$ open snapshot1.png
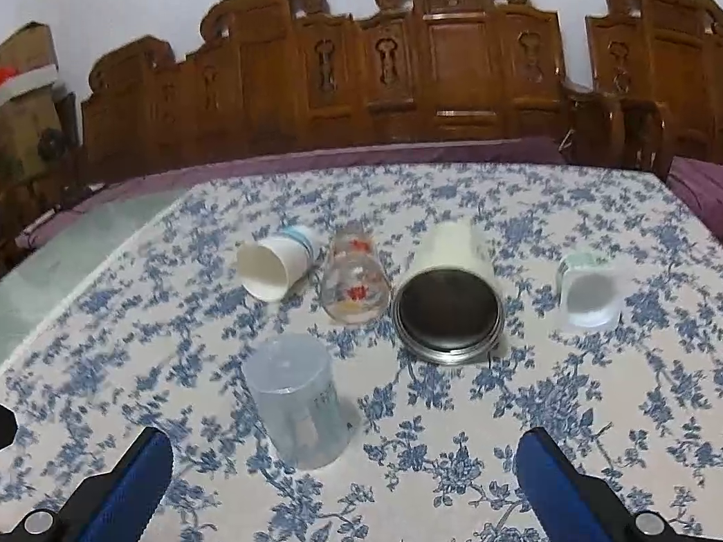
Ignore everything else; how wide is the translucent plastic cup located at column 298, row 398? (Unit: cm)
5.3 cm
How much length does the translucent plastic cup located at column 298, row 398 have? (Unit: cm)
9.6 cm
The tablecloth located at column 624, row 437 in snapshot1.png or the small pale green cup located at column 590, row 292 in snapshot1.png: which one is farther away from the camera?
the small pale green cup
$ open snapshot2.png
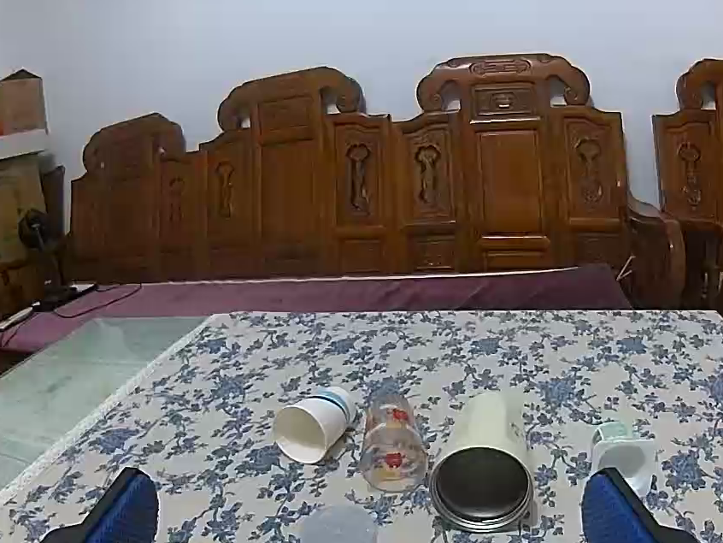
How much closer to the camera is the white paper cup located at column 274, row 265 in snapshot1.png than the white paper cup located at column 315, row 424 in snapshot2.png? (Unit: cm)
10.5 cm
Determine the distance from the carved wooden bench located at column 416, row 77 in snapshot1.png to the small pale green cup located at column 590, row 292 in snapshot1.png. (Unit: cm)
121.3 cm
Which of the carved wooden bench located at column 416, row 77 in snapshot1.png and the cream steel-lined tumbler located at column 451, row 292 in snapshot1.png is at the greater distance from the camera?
the carved wooden bench
